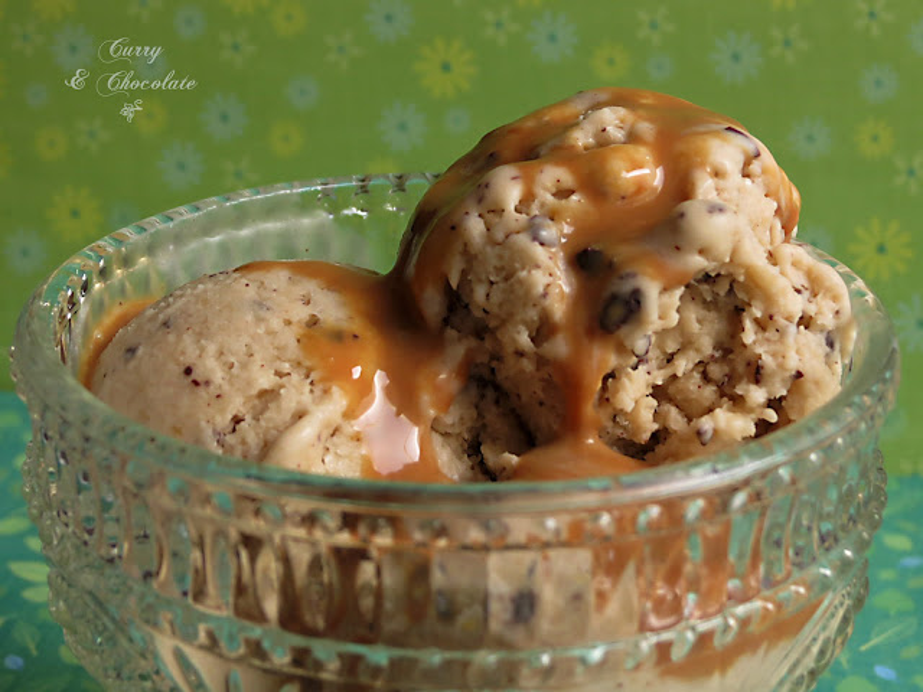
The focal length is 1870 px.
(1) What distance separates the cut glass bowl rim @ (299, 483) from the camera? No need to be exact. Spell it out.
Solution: Twenty-two centimetres
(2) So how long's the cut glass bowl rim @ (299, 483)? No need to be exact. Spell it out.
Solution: Eleven centimetres
